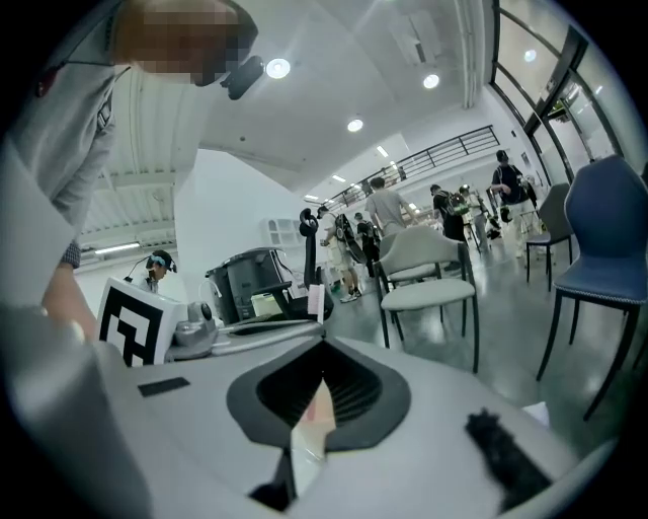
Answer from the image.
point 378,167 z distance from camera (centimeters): 635.9
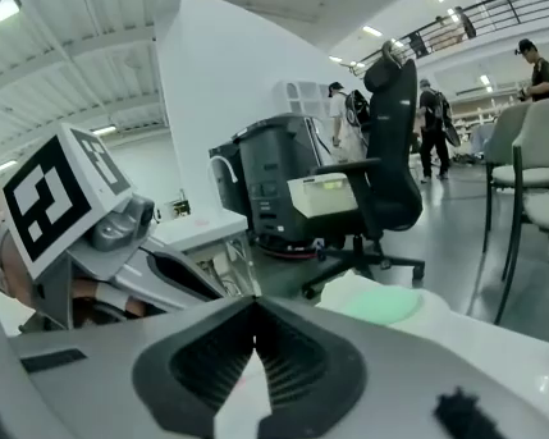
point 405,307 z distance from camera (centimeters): 15.2
